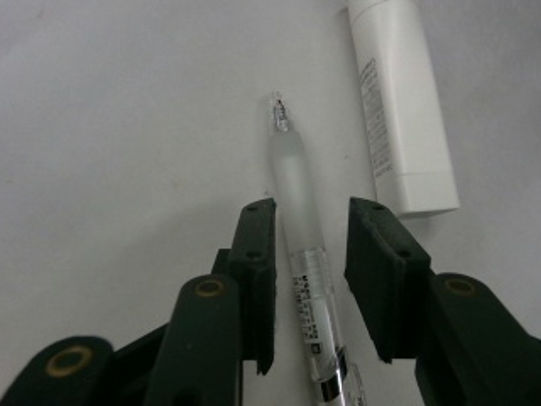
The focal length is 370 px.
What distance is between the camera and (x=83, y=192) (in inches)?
4.69

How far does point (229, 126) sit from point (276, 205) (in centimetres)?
3.6

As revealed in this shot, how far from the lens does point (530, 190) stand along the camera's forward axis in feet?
0.450

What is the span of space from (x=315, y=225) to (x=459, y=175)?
6.1 centimetres

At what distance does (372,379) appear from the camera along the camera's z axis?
115 mm

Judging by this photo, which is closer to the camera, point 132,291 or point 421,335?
point 421,335

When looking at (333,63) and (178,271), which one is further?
(333,63)

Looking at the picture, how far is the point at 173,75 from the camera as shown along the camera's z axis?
0.433ft

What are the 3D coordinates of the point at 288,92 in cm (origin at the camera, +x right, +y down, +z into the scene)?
(0.7, -4.1, 13.5)

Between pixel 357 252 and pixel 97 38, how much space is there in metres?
0.117

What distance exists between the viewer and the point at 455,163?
0.446 ft

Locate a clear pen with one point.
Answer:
(296, 195)

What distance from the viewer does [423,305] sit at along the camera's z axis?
0.070m

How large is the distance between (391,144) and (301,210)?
3.5 cm

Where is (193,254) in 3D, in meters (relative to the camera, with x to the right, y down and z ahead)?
(-0.025, 0.017, 0.118)

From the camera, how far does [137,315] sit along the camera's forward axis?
0.369ft

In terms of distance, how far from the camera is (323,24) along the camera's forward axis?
5.66 inches

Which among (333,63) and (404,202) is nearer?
(404,202)
